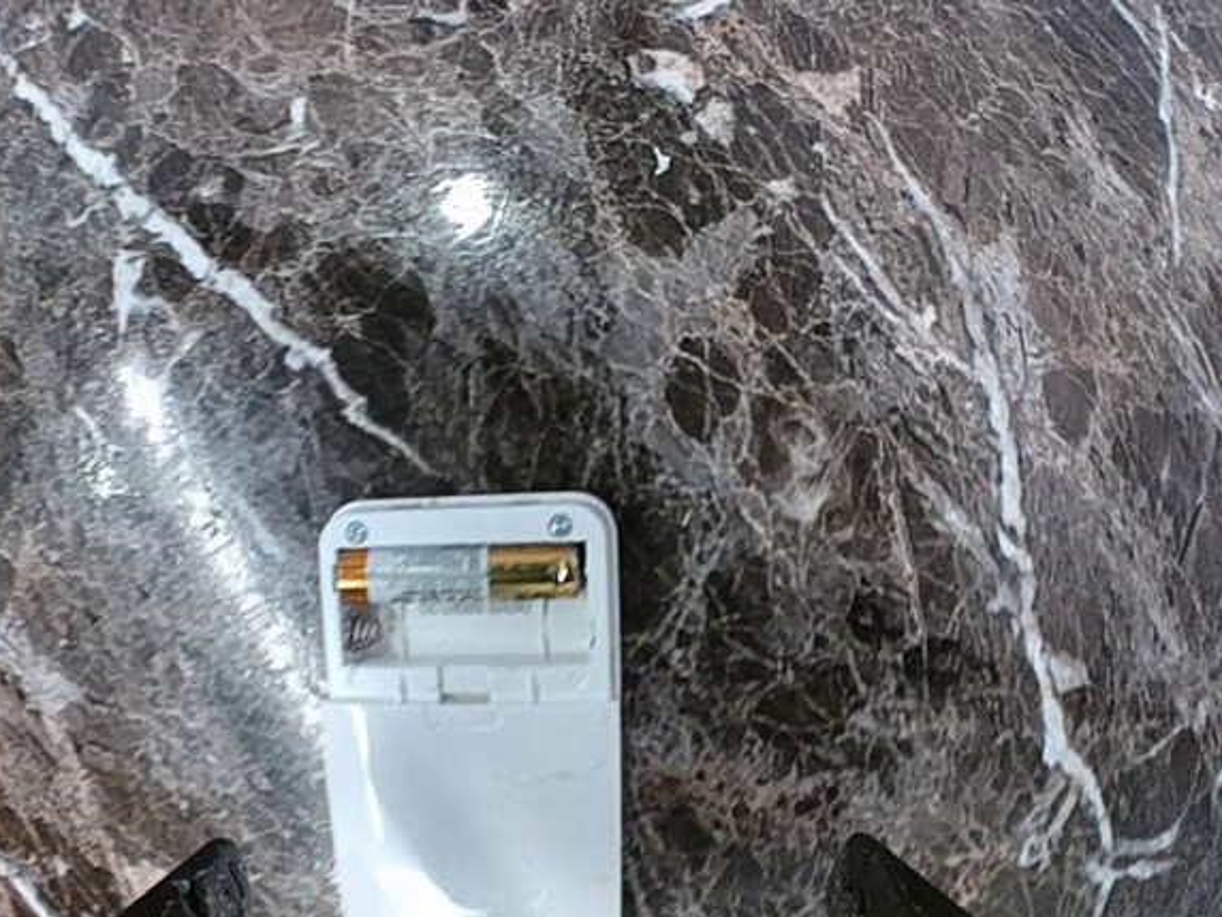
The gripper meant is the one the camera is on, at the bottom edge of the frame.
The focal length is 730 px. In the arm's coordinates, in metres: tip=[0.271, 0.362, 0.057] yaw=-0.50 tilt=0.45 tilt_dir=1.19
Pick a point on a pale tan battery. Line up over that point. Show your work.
Pale tan battery: pixel (460, 569)
Where the gripper would land: (548, 809)
Offset right in the image: about -0.015 m
Offset up in the image: about 0.042 m
Image right, in the arm's axes = (cos(yaw), sin(yaw)) = (cos(-0.50), sin(-0.50)) = (0.878, -0.479)
Image up, in the arm's axes = (-sin(yaw), cos(yaw)) = (0.479, 0.878)
Move = offset right * image right + offset up * image up = -0.015 * (0.878, -0.479) + 0.042 * (0.479, 0.878) = (0.007, 0.044) m
New position = tip + move = (0.271, 0.362) + (0.007, 0.044) = (0.278, 0.406) m
Length of the move = sqrt(0.007^2 + 0.044^2) = 0.045 m
Lined up to begin with (within 0.02 m)? 0.045 >= 0.02, so no
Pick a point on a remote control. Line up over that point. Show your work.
Remote control: pixel (473, 858)
Where the gripper would land: (548, 809)
Offset right in the image: about -0.014 m
Offset up in the image: about -0.011 m
Image right, in the arm's axes = (cos(yaw), sin(yaw)) = (cos(-0.50), sin(-0.50)) = (0.878, -0.479)
Image up, in the arm's axes = (-sin(yaw), cos(yaw)) = (0.479, 0.878)
Move = offset right * image right + offset up * image up = -0.014 * (0.878, -0.479) + (-0.011) * (0.479, 0.878) = (-0.018, -0.003) m
New position = tip + move = (0.271, 0.362) + (-0.018, -0.003) = (0.253, 0.359) m
Length of the move = sqrt((-0.018)^2 + (-0.003)^2) = 0.018 m
Lined up to begin with (within 0.02 m)? 0.018 < 0.02, so yes
